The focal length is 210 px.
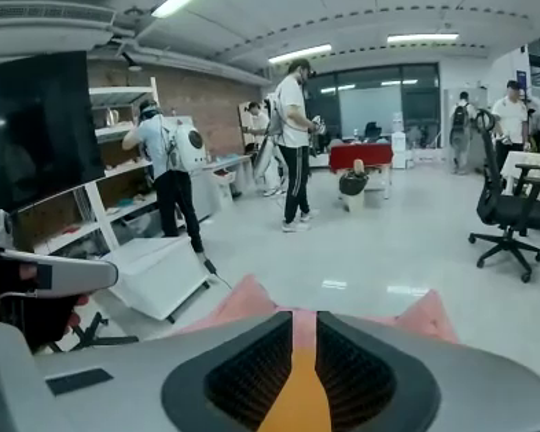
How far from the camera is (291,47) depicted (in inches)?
134.43

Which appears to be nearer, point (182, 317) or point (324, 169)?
point (182, 317)

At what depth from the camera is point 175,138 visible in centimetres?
167.6

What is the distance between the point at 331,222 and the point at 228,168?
227.5cm

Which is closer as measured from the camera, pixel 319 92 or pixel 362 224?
pixel 362 224

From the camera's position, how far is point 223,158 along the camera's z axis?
3.906 meters

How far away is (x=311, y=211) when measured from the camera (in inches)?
101.93

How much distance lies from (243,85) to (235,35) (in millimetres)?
1760

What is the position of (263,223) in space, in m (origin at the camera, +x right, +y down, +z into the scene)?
(-0.088, 0.095, 2.604)

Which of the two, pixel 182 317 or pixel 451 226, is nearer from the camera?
pixel 182 317

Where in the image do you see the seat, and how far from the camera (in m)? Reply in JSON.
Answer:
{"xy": [429, 314], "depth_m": 0.356}

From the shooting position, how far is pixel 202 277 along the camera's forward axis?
1541mm

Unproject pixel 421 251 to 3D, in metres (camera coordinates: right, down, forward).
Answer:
(1.223, 0.297, 1.422)

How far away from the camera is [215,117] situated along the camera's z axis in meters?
3.877

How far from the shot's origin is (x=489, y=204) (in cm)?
95.8

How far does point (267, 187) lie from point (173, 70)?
2.702 meters

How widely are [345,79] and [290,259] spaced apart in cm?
472.7

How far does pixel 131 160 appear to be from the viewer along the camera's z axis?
8.060 feet
